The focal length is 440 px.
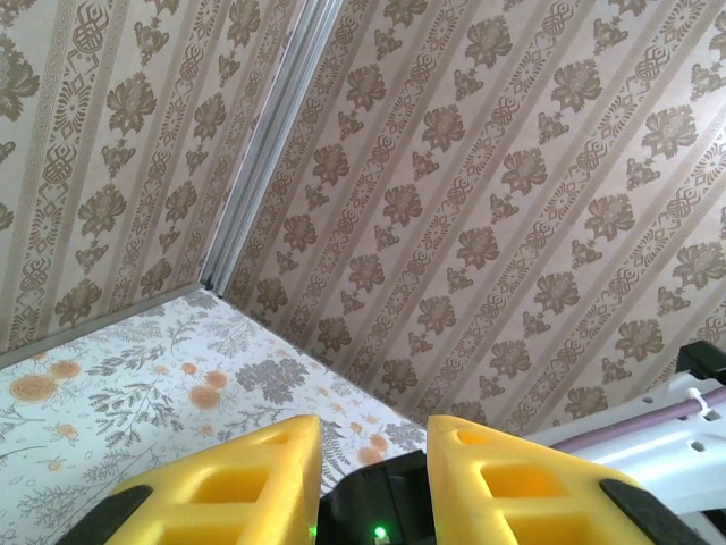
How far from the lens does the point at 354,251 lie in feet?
2.538

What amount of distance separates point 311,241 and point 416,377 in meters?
0.308

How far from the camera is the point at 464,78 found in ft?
2.171

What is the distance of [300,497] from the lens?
2.72 inches

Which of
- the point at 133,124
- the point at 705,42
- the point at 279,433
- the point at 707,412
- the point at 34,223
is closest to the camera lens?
the point at 279,433

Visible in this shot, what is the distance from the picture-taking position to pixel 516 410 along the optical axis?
75.3cm

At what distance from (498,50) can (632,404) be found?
0.553m

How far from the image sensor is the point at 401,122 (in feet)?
2.305

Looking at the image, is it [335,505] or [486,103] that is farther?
[486,103]

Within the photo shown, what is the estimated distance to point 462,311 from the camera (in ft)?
2.434

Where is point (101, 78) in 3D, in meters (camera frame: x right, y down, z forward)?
(-0.266, -0.195, 0.439)

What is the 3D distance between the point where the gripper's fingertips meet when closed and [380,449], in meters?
0.584

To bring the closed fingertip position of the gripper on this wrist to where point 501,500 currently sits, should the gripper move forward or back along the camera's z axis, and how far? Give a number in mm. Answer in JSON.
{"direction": "back", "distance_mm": 33}

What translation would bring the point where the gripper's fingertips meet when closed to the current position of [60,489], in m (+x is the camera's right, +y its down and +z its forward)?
(-0.277, 0.160, 0.299)

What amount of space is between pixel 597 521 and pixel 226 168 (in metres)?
0.746

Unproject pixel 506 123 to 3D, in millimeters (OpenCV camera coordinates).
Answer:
(209, -225, 660)

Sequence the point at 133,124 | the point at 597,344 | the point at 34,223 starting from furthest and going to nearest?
the point at 597,344 > the point at 133,124 > the point at 34,223

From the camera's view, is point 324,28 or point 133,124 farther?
point 324,28

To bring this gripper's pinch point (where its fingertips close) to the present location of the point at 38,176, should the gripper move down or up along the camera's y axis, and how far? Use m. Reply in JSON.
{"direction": "up", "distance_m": 0.130}

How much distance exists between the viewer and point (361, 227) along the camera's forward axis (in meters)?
0.760

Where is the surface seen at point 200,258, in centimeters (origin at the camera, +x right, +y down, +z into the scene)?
(-30.4, -2.7, 80.4)

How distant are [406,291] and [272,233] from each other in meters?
0.267

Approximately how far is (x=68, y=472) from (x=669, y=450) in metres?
0.483

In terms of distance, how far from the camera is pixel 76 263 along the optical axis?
0.539 meters

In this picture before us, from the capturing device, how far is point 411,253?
2.445ft

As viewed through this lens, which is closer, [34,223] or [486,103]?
[34,223]

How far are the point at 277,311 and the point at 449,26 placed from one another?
1.848 feet
